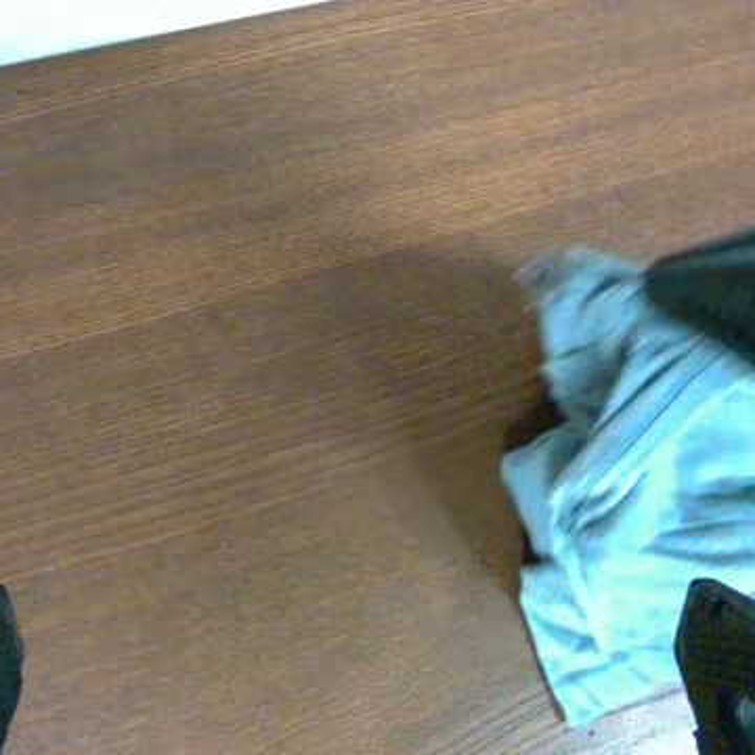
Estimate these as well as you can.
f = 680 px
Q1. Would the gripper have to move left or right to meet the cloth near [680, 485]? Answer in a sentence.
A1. With the gripper as reference, the cloth near [680, 485] sits to the right.

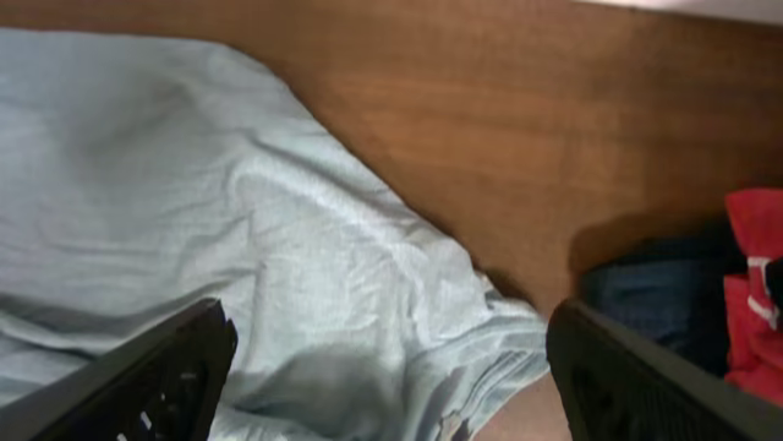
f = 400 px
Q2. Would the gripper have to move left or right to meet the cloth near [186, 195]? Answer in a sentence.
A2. With the gripper as reference, the cloth near [186, 195] sits to the left.

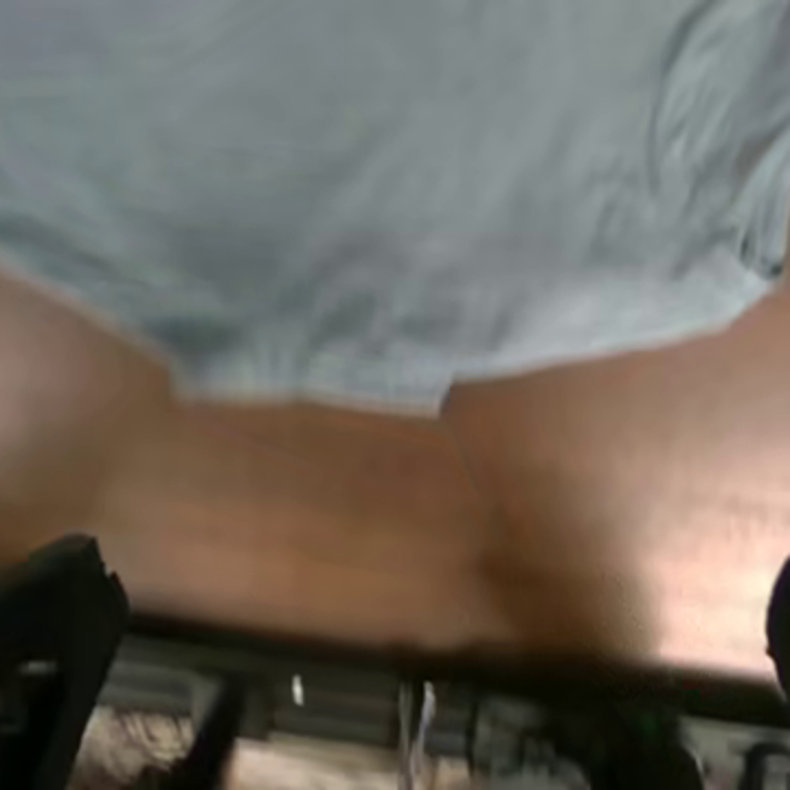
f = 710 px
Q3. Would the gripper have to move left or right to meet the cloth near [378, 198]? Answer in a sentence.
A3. With the gripper as reference, the cloth near [378, 198] sits to the left.

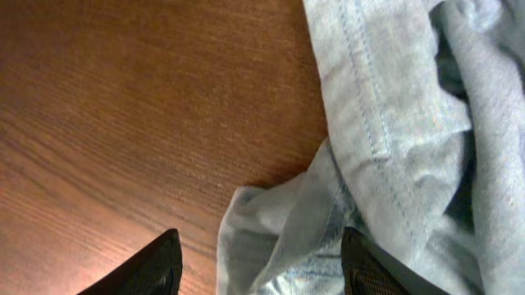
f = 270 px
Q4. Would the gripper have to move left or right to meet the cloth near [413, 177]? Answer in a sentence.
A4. With the gripper as reference, the cloth near [413, 177] sits to the right.

